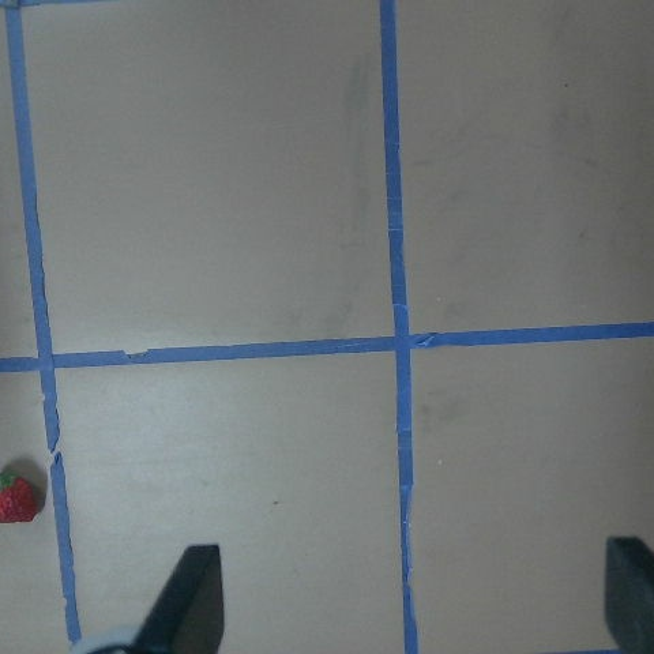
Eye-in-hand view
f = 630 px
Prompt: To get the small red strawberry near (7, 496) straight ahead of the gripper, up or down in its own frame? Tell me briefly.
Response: Go down.

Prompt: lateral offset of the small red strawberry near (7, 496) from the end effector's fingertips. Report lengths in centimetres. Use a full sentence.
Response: Compared with the fingertips, the small red strawberry near (7, 496) sits off to the side by 25.1 centimetres to the left.

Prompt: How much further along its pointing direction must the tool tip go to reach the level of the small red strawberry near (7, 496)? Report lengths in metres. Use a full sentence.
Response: The small red strawberry near (7, 496) lies ahead of the gripper tips, along the gripper axis, by 0.250 metres.

